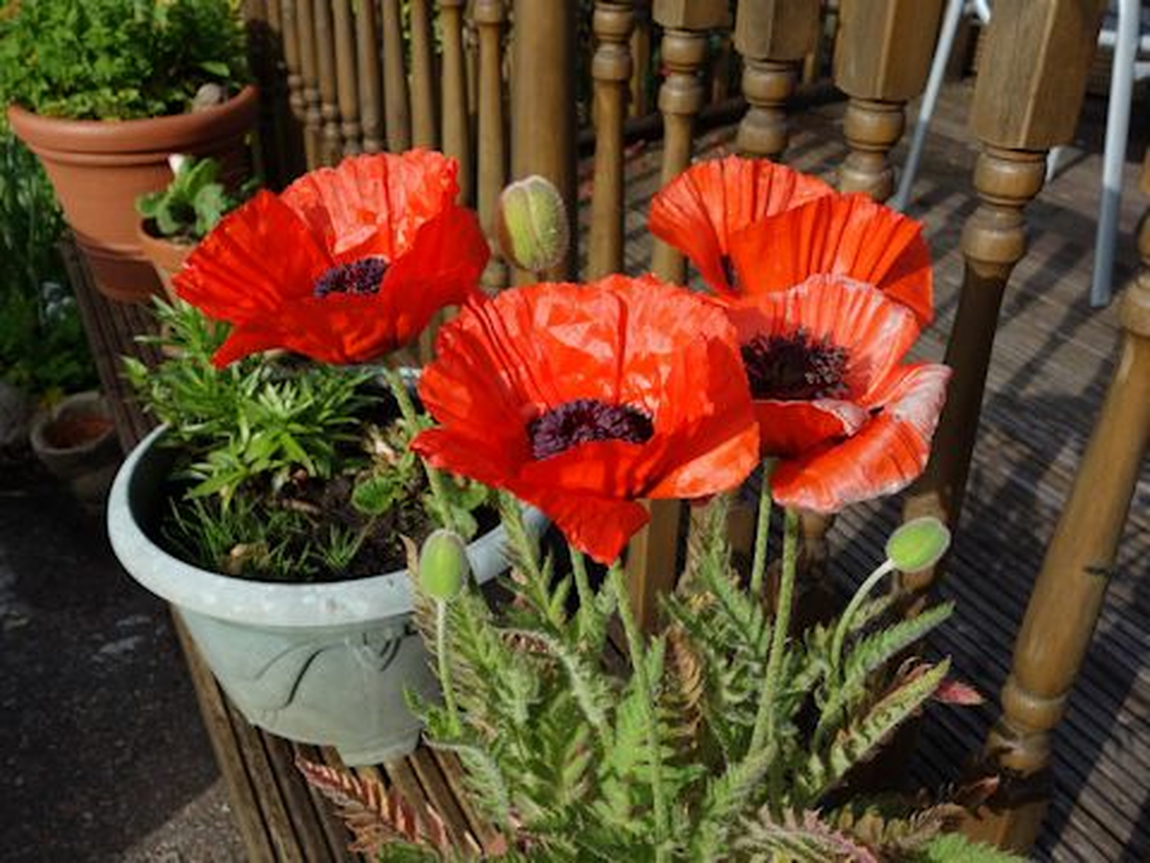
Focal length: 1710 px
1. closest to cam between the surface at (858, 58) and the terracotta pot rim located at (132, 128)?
the surface at (858, 58)
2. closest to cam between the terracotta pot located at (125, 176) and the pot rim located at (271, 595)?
the pot rim
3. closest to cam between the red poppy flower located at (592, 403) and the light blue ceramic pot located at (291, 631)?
the red poppy flower
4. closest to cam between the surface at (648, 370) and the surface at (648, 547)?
the surface at (648, 370)
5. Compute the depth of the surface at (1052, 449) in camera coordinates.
5.4ft
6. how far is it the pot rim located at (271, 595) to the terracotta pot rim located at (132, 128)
2.9ft
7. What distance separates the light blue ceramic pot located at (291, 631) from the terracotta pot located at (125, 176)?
3.0ft
